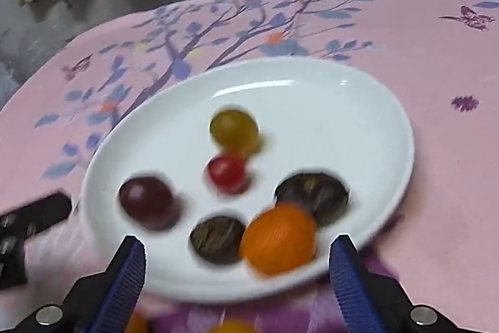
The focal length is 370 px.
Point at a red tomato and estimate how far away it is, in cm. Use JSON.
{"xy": [228, 169], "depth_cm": 26.6}
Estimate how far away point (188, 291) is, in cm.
18.7
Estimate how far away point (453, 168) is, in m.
0.23
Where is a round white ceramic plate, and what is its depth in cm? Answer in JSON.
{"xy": [328, 117], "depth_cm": 30.9}
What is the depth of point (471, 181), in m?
0.22
